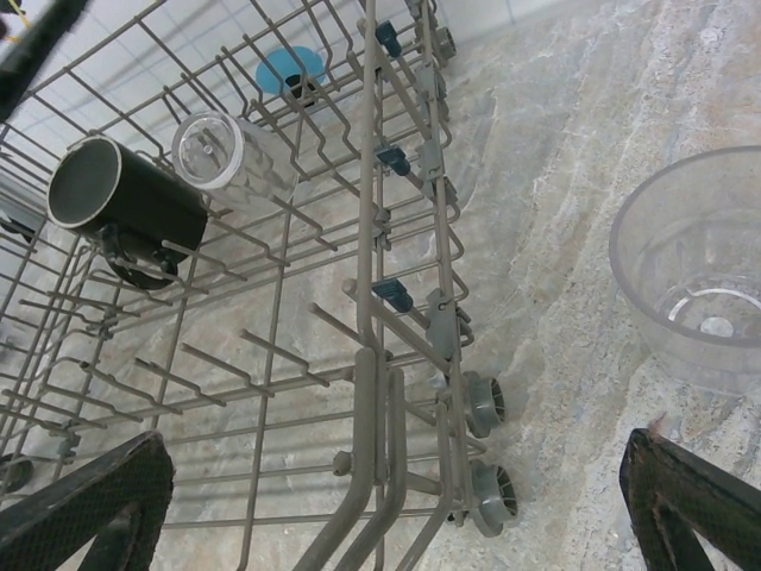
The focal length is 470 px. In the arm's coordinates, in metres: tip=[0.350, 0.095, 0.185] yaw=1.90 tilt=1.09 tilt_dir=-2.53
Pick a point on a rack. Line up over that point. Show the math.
Rack: at (369, 357)
Spot straight below the gripper: (562, 529)
Error right in the picture ≈ -0.018 m
Error up in the picture ≈ 0.034 m
Picture right, in the arm's axes = (cos(yaw), sin(yaw)) = (cos(1.90), sin(1.90)) = (-0.323, 0.946)
Picture up, in the arm's axes = (-sin(yaw), cos(yaw)) = (-0.946, -0.323)
Move = error right · picture right + error up · picture up = -0.018 · (-0.323, 0.946) + 0.034 · (-0.946, -0.323) = (-0.026, -0.028) m
Target = tip + move = (0.350, 0.095) + (-0.026, -0.028) = (0.324, 0.067) m
Distance to move = √((-0.026)² + (-0.028)²) = 0.038 m
Lined up to begin with (within 0.02 m)? 0.038 ≥ 0.02, so no
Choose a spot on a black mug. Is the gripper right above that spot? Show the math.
Black mug: at (125, 202)
Spot straight below the gripper: (562, 529)
Error right in the picture ≈ -0.260 m
Error up in the picture ≈ 0.223 m
Picture right, in the arm's axes = (cos(yaw), sin(yaw)) = (cos(1.90), sin(1.90)) = (-0.323, 0.946)
Picture up, in the arm's axes = (-sin(yaw), cos(yaw)) = (-0.946, -0.323)
Move = error right · picture right + error up · picture up = -0.260 · (-0.323, 0.946) + 0.223 · (-0.946, -0.323) = (-0.127, -0.318) m
Target = tip + move = (0.350, 0.095) + (-0.127, -0.318) = (0.223, -0.223) m
Distance to move = √((-0.127)² + (-0.318)²) = 0.342 m
Lined up (within 0.02 m)? 0.342 ≥ 0.02, so no
